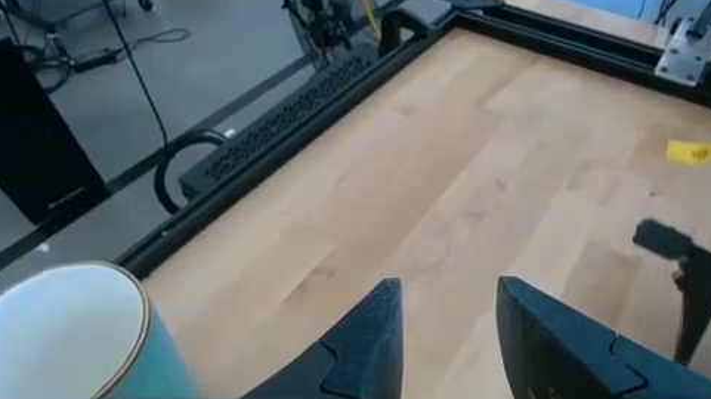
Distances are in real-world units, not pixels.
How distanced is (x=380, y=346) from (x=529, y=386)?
0.032m

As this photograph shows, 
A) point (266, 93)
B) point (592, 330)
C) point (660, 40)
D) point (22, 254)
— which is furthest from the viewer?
point (266, 93)

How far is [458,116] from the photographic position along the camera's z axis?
0.574 meters

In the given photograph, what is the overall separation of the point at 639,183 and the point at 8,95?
1.685 meters

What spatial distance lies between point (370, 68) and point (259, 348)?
1.267ft

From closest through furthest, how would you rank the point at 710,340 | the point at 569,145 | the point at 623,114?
the point at 710,340, the point at 569,145, the point at 623,114

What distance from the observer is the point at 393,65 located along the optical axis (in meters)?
0.637

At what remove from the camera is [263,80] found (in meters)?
2.439

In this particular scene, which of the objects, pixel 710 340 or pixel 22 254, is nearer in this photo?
pixel 710 340

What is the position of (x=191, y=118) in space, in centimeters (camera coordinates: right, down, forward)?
(-73.3, -36.3, 224.1)

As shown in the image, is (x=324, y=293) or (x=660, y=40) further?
(x=660, y=40)

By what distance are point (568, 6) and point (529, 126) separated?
33.2 cm

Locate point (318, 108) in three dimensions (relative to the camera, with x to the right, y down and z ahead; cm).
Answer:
(-4.2, -10.6, 56.7)

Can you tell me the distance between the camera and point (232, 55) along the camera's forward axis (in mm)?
2628

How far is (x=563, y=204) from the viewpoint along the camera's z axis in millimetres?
464

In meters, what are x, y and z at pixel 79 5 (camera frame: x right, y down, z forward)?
(-1.517, -1.073, 2.799)

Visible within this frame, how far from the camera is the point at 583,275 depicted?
1.327 feet

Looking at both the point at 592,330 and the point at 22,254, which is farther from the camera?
the point at 22,254

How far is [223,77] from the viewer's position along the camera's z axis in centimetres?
247.7

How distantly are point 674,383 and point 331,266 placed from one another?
0.381m

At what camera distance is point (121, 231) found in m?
1.759

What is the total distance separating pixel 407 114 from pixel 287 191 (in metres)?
0.181

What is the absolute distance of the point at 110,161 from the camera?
6.731 ft
